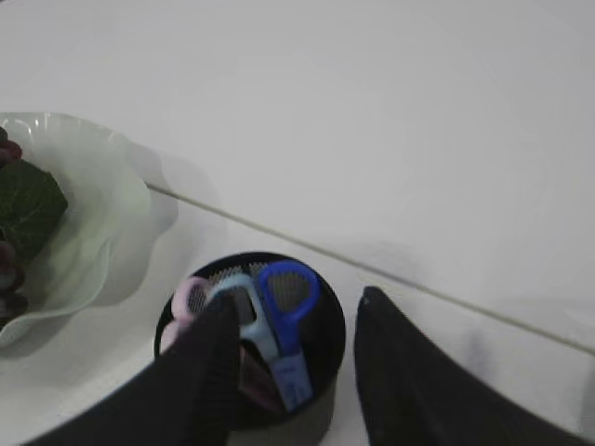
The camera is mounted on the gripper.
Does the hand have to go higher or lower in its camera image to point at the scissors near column 280, row 320? Answer in a sentence. To face the scissors near column 280, row 320 head-on, the arm should shift in its camera frame down.
Along the approach direction, how far is the scissors near column 280, row 320 past the fingertips? Roughly is fine. Answer in a sentence. In the gripper's forward direction, the gap from the tips to the scissors near column 280, row 320 measures 6 centimeters.
